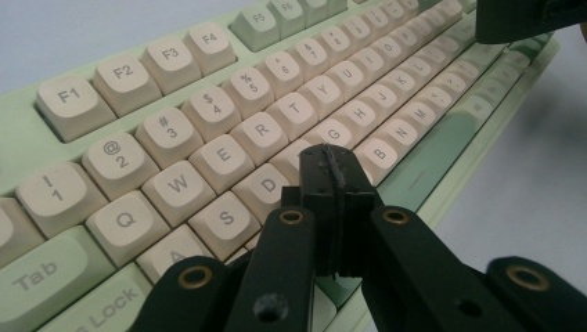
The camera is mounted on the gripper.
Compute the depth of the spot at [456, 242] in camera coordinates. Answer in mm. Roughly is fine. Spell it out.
One hundred forty-nine millimetres.
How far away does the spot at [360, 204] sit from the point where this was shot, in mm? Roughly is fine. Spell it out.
Seventy-six millimetres.
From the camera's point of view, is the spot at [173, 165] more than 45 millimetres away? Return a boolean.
True
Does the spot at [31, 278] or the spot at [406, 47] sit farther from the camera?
The spot at [406, 47].
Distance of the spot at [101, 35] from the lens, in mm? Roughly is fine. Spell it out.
One hundred sixty-four millimetres.
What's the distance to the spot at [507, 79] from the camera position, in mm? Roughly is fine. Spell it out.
One hundred eighty-one millimetres.
